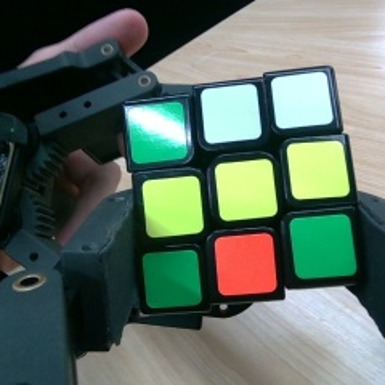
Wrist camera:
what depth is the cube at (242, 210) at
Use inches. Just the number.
3.4
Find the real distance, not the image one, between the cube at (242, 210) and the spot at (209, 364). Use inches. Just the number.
5.2
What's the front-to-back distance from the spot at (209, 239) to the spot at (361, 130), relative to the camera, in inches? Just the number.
7.4
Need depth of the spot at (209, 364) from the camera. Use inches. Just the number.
7.3
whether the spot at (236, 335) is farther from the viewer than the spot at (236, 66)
No.
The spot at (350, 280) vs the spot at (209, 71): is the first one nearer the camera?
Yes.
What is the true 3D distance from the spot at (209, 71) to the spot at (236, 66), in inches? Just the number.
1.5
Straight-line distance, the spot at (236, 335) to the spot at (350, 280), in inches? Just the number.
4.9
